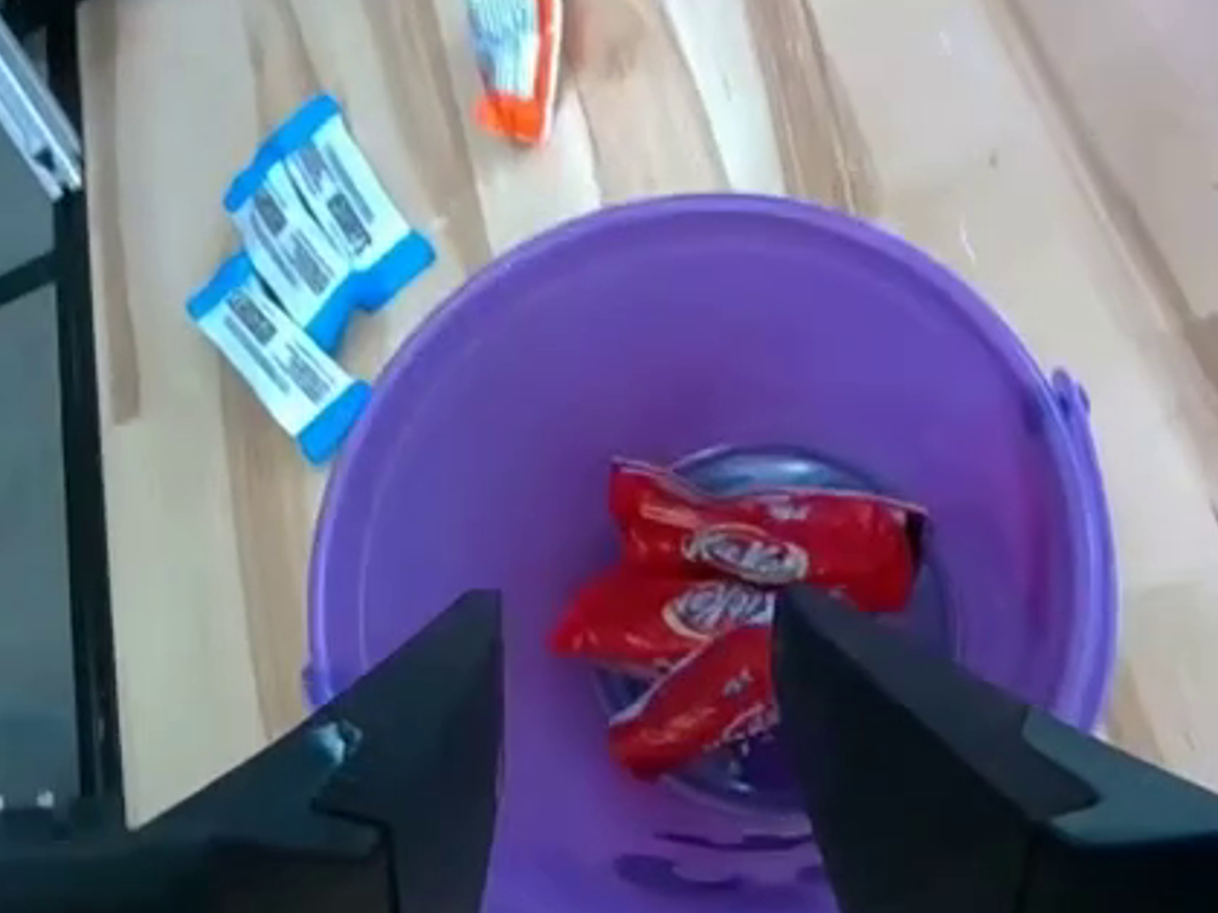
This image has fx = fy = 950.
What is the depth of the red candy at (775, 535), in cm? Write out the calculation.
Real span ≈ 8.3 cm
Edges: (609, 506), (914, 560)
Span in the image = √((914 − 609)² + (560 − 506)²) = 310 px
Distance = focal length × real span ÷ span in the image = 950 × 8.3 ÷ 310 = 25.4 cm
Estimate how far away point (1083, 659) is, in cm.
14.2
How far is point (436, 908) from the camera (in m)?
0.069
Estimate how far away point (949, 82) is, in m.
0.291
